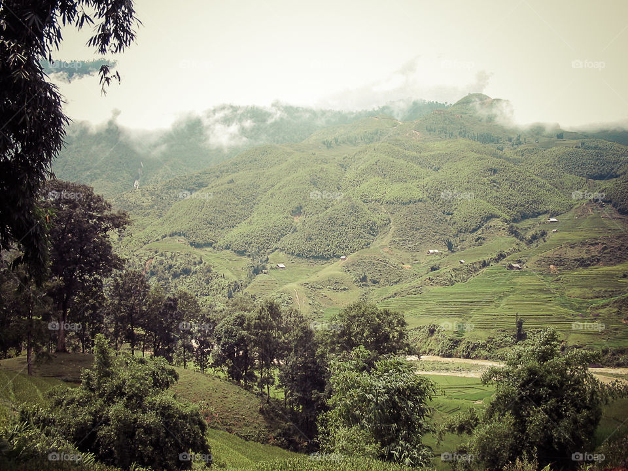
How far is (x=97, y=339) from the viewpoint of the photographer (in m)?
16.5

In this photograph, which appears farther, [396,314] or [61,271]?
[396,314]

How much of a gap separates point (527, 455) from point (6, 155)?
21.5m

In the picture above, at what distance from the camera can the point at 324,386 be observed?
38.9 meters

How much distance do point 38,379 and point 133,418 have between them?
12.9 meters

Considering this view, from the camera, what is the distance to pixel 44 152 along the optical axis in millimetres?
8281

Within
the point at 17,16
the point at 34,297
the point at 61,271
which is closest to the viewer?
the point at 17,16

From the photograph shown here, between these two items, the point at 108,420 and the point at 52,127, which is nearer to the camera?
the point at 52,127

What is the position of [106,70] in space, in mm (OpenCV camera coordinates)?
(-4633, -3682, 8539)

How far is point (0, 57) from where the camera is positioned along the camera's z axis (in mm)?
7266

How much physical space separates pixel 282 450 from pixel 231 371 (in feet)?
53.9

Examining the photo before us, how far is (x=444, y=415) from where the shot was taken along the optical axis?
4078 cm

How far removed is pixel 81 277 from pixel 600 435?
34818 mm

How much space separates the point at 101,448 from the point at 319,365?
26988 millimetres

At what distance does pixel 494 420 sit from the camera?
776 inches

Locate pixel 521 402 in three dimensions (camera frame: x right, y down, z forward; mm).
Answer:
(10002, 8049, 18375)

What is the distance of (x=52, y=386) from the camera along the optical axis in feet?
69.3

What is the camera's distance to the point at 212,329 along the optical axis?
6059cm

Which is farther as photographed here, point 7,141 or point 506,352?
point 506,352

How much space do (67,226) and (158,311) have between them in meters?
17.8

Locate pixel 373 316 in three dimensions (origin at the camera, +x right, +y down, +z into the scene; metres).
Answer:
(5.55, 7.56, 35.41)

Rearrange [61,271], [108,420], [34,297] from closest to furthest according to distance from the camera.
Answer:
[108,420] < [34,297] < [61,271]

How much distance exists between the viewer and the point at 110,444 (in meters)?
14.2
